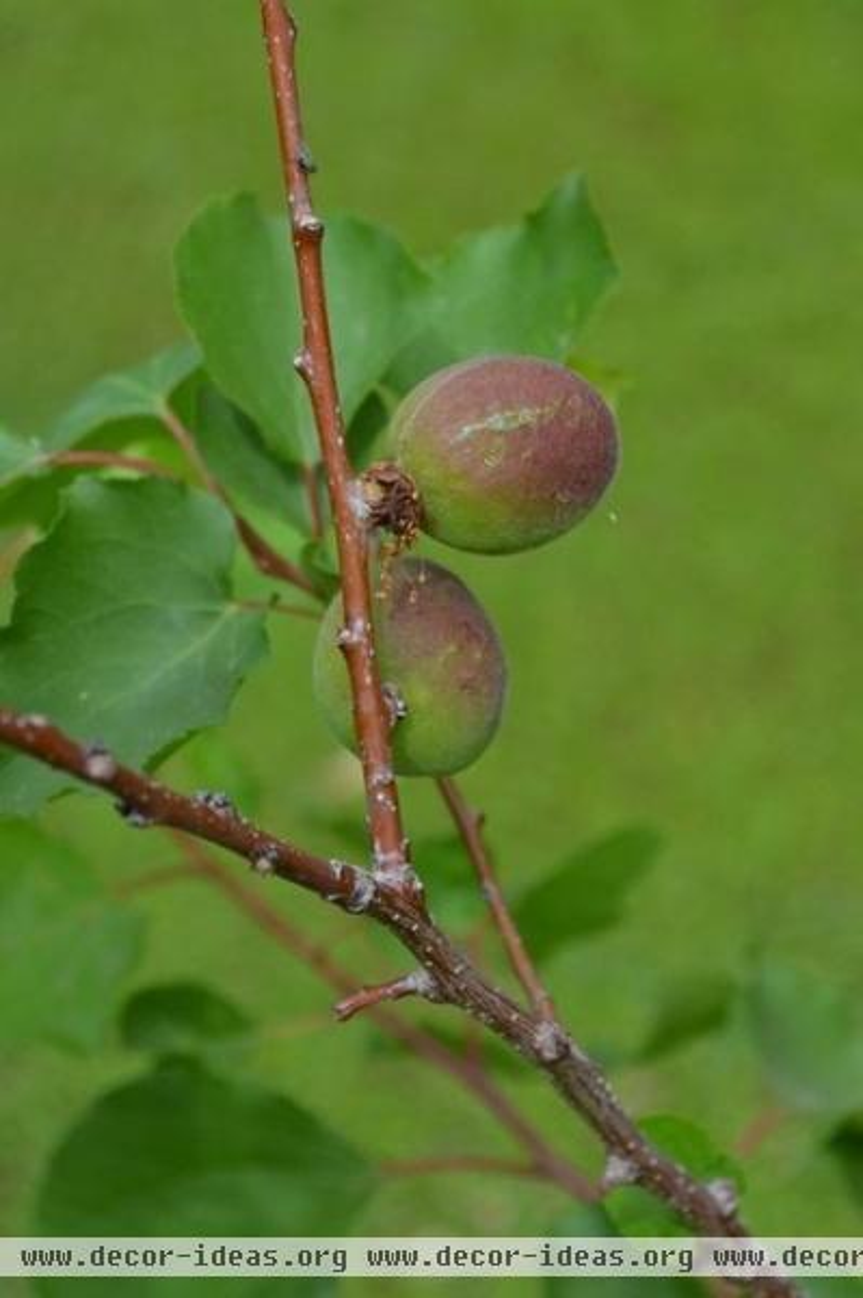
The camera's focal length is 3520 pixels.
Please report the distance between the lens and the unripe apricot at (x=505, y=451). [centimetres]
About 51.8cm from the camera.
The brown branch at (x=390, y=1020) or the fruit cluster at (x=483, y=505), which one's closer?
The fruit cluster is in front.
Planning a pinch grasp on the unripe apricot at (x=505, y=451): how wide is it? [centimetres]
3.3cm
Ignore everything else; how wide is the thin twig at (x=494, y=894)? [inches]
0.1in
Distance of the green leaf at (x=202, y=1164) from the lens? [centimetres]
Around 68.4cm.
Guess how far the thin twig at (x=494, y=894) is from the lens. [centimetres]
Somewhere near 56.9cm.
